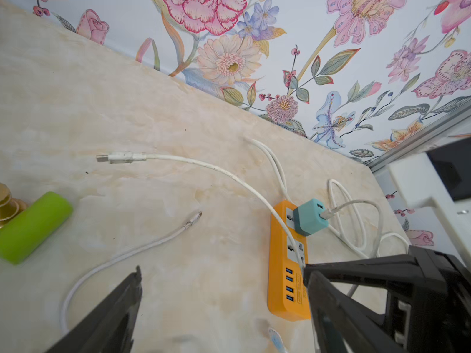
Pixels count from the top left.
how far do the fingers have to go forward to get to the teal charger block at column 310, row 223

Roughly 17.2 centimetres

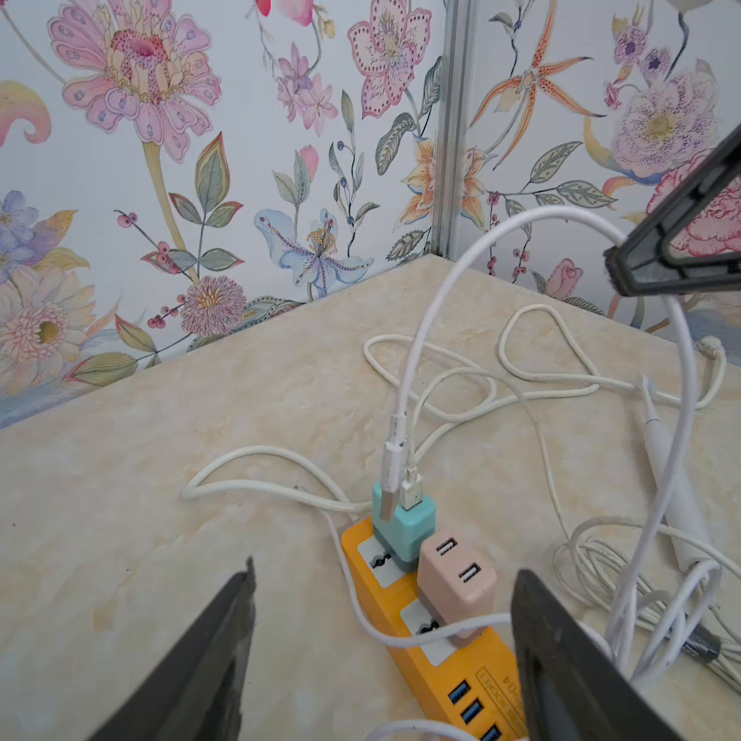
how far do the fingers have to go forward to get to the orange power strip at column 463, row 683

Roughly 5.7 centimetres

